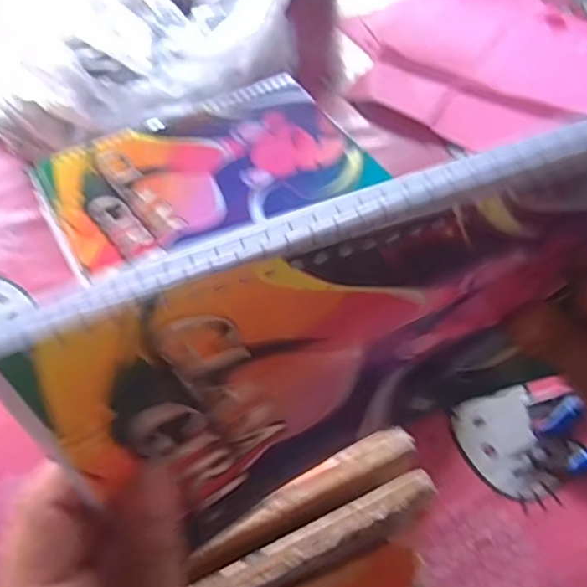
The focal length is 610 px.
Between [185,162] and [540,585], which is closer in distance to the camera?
[540,585]

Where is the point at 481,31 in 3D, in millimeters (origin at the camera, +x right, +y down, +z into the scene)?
(214, -300, 689)

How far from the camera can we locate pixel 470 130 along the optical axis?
0.574m

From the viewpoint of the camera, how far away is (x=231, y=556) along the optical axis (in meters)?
0.263

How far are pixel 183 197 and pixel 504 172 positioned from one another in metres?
0.271

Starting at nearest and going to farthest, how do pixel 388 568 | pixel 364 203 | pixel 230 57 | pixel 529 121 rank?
pixel 364 203 → pixel 388 568 → pixel 230 57 → pixel 529 121

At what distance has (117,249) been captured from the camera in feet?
1.196

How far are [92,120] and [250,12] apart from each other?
16.0 centimetres

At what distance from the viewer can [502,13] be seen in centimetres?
70.2

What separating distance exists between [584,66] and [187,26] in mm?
445

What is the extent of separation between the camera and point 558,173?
0.518 ft

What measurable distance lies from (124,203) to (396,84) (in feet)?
1.172

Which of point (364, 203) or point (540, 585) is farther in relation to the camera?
point (540, 585)

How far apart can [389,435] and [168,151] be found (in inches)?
9.69

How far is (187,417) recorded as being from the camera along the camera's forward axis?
0.192 meters

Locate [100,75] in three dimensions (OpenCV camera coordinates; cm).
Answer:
(-16.3, -18.4, 50.3)

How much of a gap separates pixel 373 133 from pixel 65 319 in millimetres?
520

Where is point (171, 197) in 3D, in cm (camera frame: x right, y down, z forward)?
(-8.0, -6.3, 39.1)

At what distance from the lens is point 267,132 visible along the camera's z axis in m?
0.426

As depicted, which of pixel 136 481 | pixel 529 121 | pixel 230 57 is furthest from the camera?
pixel 529 121

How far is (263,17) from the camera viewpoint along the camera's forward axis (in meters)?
0.507

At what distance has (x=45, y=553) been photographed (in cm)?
16.9

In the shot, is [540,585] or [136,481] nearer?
[136,481]
